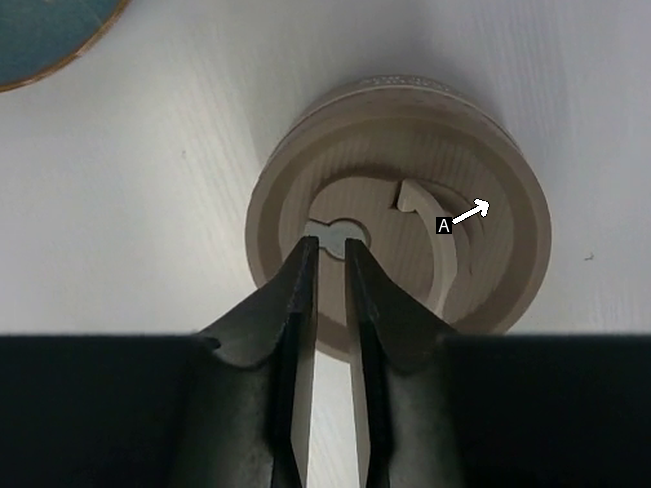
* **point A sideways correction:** Right by 2.3 inches
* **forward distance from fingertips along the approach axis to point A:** 1.3 inches
